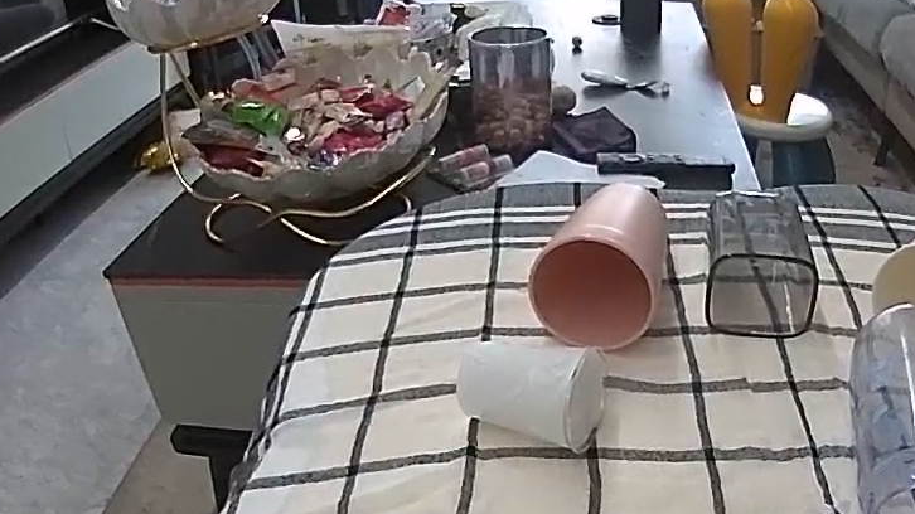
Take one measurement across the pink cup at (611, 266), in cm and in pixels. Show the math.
Physical size ≈ 7.1 cm
Endpoints: (538, 256), (663, 273)
Size in the image = sqrt((663 - 538)^2 + (273 - 256)^2) = 126 px
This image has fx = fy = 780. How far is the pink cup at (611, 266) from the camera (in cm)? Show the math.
Depth = focal length * physical size / size in the image = 780 * 7.1 / 126 = 44.0 cm
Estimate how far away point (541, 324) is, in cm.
45.6
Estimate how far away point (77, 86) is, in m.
1.681
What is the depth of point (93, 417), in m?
1.180
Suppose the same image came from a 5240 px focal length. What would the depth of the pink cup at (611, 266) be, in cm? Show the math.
Depth = focal length * physical size / size in the image = 5240 * 7.1 / 126 = 295.3 cm
